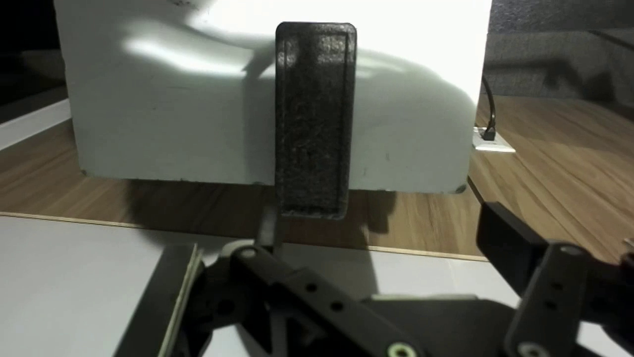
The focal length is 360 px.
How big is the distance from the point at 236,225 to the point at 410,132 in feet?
1.130

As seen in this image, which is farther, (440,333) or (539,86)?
(539,86)

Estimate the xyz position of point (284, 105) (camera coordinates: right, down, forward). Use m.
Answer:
(-0.021, -0.048, 0.234)

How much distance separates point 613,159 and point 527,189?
299mm

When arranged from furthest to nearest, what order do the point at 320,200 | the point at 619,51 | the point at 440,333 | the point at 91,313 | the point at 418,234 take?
the point at 619,51
the point at 418,234
the point at 91,313
the point at 320,200
the point at 440,333

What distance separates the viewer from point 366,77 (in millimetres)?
251

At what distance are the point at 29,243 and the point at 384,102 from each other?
50.5 centimetres

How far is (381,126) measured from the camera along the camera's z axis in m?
0.258

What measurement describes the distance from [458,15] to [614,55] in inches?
53.00

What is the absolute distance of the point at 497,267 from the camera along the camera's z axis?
0.479ft

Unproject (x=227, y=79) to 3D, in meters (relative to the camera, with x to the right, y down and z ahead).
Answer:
(-0.065, -0.073, 0.263)

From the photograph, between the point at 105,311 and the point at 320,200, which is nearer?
the point at 320,200

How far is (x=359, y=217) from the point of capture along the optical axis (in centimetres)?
55.6

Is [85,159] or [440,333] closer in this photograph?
[440,333]

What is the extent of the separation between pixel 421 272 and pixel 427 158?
23.9cm

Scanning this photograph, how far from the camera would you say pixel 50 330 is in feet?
1.188

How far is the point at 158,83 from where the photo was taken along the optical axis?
27.0 centimetres

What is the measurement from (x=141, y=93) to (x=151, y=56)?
28 millimetres

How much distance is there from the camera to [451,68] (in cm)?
24.5

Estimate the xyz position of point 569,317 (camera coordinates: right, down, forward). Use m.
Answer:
(0.055, 0.030, 0.080)

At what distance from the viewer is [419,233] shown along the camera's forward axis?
522 millimetres

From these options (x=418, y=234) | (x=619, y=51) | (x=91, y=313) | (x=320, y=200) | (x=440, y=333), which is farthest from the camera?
(x=619, y=51)

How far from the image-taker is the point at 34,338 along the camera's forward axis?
35.4cm
